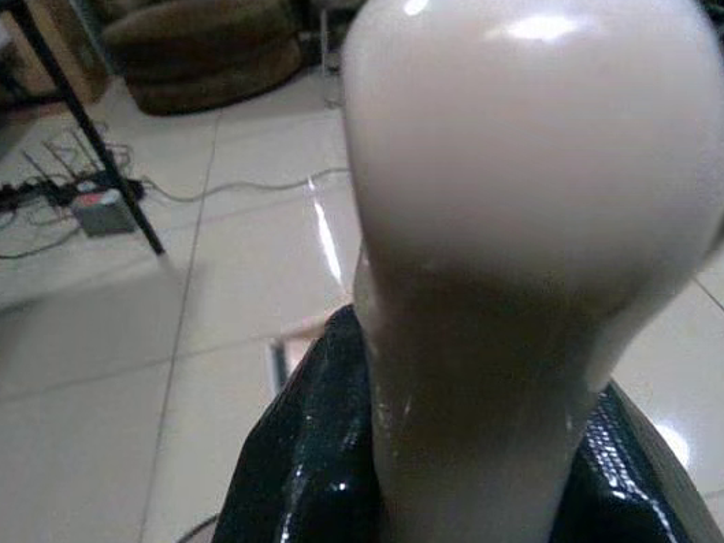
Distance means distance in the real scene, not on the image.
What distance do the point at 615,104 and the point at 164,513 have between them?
0.984m

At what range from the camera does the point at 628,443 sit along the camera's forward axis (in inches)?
2.37

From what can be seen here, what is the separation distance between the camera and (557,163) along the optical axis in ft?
0.175

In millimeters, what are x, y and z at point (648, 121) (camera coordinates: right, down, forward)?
(29, -15, 54)

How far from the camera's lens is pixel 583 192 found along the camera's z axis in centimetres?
5.4

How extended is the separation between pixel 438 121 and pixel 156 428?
1.072m

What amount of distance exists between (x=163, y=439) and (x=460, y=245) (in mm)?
1047

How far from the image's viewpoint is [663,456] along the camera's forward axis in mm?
64

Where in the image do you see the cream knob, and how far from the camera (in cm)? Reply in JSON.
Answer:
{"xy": [526, 163], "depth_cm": 5.4}

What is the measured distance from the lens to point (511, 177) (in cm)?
5.4

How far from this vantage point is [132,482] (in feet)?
3.085

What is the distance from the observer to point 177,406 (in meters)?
1.046

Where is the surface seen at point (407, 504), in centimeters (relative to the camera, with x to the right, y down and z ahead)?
(0.5, 2.5, 5.9)

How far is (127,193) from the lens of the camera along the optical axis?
1327 millimetres
